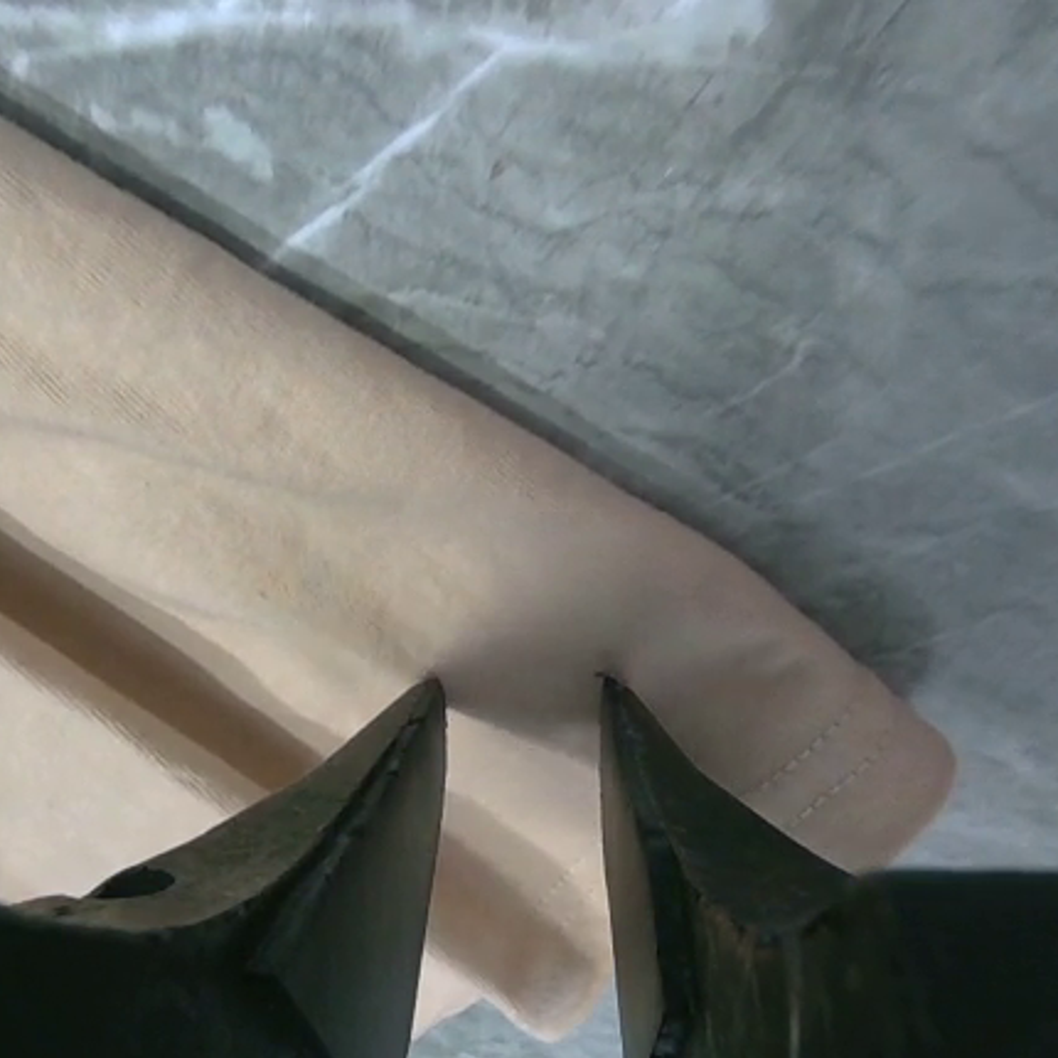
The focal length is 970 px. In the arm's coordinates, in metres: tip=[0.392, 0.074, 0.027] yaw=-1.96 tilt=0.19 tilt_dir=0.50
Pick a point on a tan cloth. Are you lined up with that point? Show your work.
Tan cloth: at (109, 527)
Spot straight below the gripper: (525, 678)
Gap right in the image ~ -0.063 m
Gap up in the image ~ 0.024 m
Image right, in the arm's axes = (cos(yaw), sin(yaw)) = (cos(-1.96), sin(-1.96)) = (-0.379, -0.925)
Image up, in the arm's axes = (-sin(yaw), cos(yaw)) = (0.925, -0.379)
Move = gap right * image right + gap up * image up = -0.063 * (-0.379, -0.925) + 0.024 * (0.925, -0.379) = (0.046, 0.049) m
Goal = tip + move = (0.392, 0.074) + (0.046, 0.049) = (0.438, 0.123) m
Length of the move = sqrt(0.046**2 + 0.049**2) = 0.067 m
Lined up (within 0.02 m)? 0.067 >= 0.02, so no
